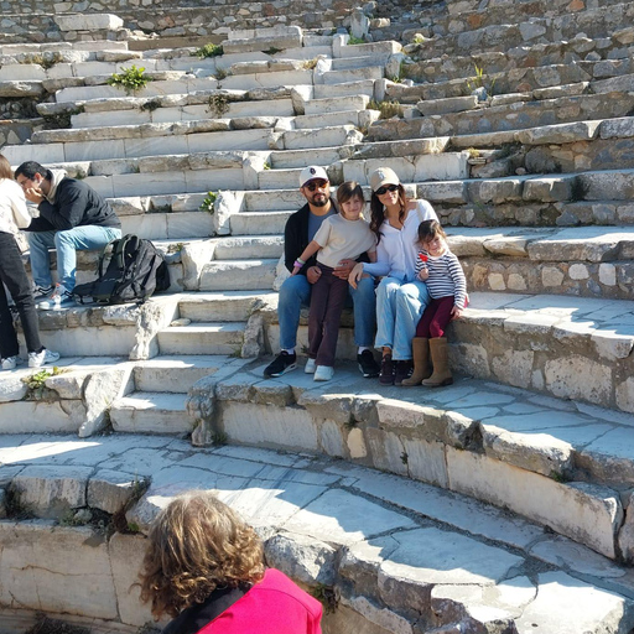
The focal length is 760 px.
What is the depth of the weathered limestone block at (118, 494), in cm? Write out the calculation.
Edge pixels: (88, 484), (149, 484)
True span ~ 38.6 cm
Span in the image = 149 - 88 = 61 px
Depth = focal length * true span / span in the image = 760 * 38.6 / 61 = 480.9 cm
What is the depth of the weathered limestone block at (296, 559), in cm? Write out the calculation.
Edge pixels: (264, 548), (335, 568)
True span ~ 37.0 cm
Span in the image = sqrt((335 - 264)**2 + (568 - 548)**2) = 74 px
Depth = focal length * true span / span in the image = 760 * 37.0 / 74 = 380.0 cm
